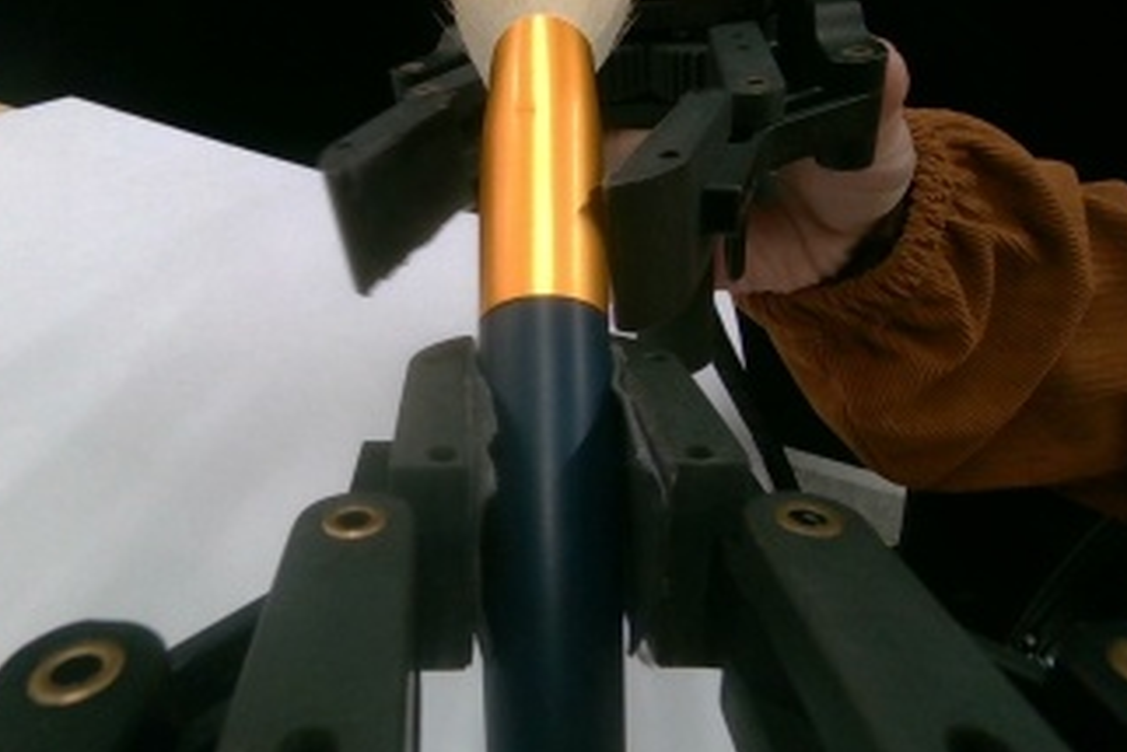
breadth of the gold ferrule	1.4 cm
